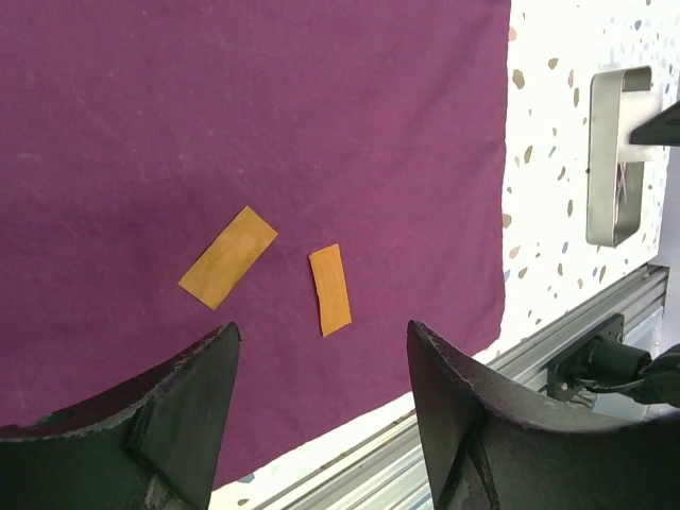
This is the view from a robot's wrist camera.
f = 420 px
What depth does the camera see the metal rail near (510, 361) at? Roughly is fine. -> 45 centimetres.
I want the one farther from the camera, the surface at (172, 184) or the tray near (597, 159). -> The tray near (597, 159).
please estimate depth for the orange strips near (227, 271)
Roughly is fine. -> 23 centimetres.
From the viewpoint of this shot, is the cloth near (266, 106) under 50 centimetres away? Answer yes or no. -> Yes.
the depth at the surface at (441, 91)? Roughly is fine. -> 31 centimetres.
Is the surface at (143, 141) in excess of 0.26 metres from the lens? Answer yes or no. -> No.
